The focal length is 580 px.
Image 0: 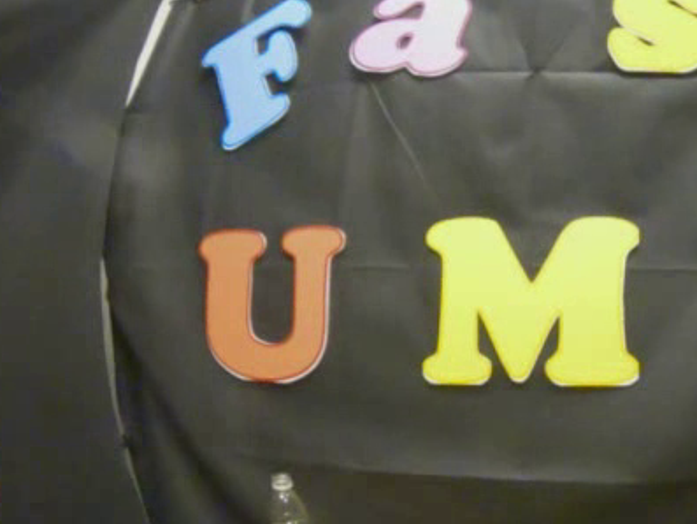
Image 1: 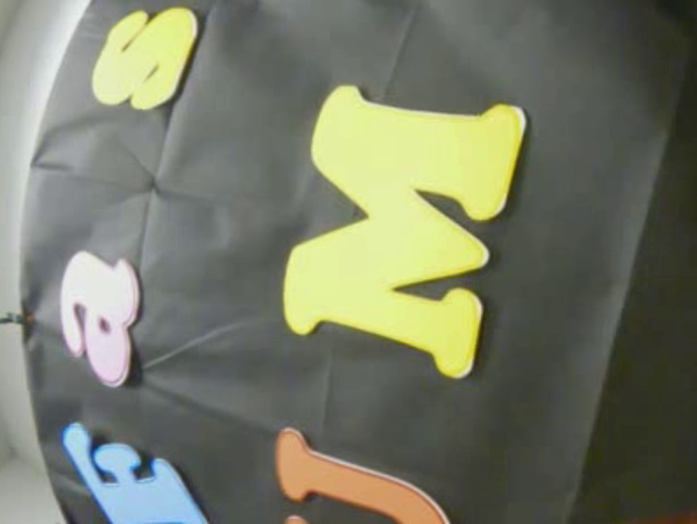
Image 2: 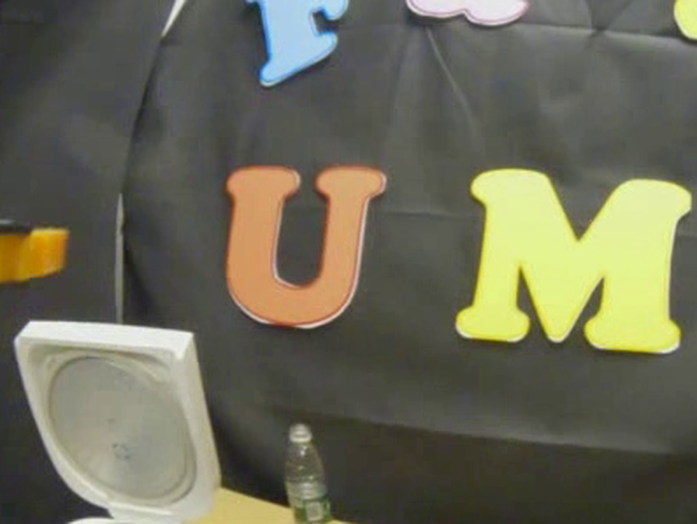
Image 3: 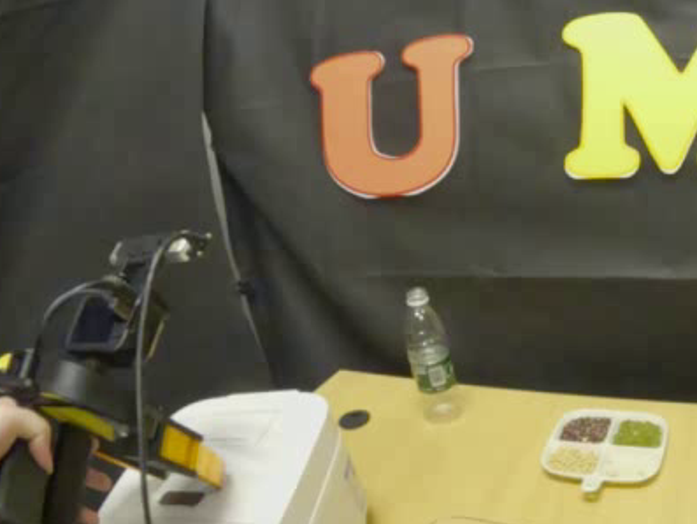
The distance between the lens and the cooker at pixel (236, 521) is 17 inches.
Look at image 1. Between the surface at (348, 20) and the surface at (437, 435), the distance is 26 inches.
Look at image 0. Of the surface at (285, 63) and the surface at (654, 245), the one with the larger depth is the surface at (285, 63).
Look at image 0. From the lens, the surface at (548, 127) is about 37 inches away.
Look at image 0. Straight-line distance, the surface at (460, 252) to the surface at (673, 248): 14 inches.
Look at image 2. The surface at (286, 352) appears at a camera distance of 38 inches.
